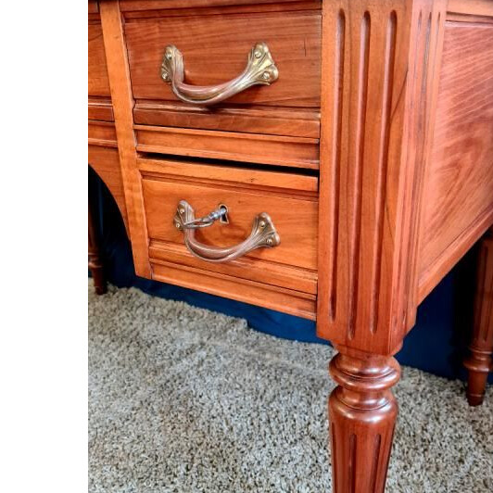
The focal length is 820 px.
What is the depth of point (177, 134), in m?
0.96
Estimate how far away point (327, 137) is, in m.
0.84
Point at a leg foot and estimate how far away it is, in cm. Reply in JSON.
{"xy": [359, 486], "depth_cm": 98.3}
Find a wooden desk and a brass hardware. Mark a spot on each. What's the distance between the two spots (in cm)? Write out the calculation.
Wooden desk: pixel (310, 158), depth ≈ 87.1 cm
Brass hardware: pixel (221, 91), depth ≈ 87.4 cm
Offset across the image ≈ 11.9 cm
Depth offset = 87.4 − 87.1 = 0.3 cm
Total distance = √(offset across the image² + depth offset²) = √(11.9² + 0.3²) = 11.9 cm
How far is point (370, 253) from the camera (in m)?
0.87
